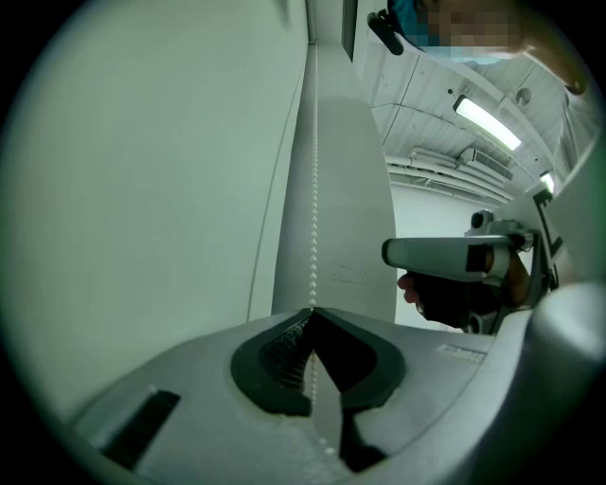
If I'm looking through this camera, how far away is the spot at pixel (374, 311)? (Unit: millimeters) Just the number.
161
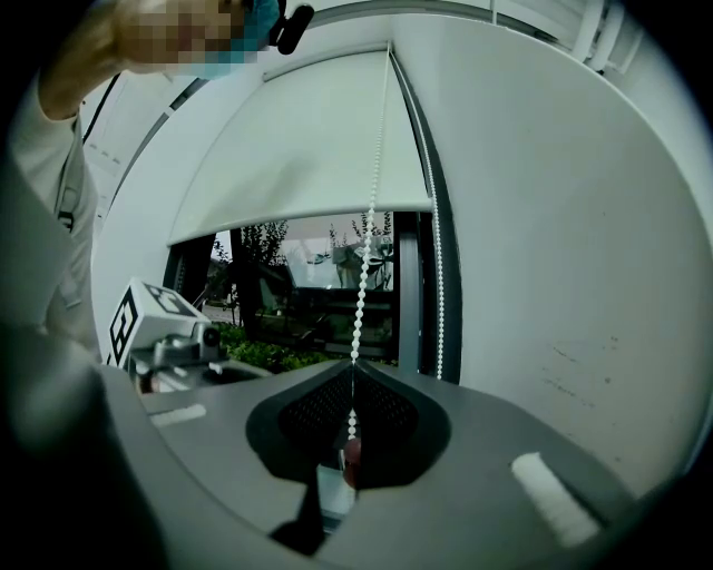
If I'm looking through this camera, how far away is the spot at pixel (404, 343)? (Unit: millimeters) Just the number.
245
